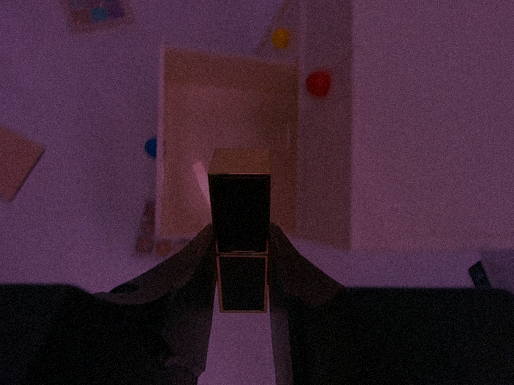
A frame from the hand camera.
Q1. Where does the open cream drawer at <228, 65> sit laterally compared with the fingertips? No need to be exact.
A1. Left 2 cm.

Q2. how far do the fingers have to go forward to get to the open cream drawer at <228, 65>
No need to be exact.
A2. 18 cm.

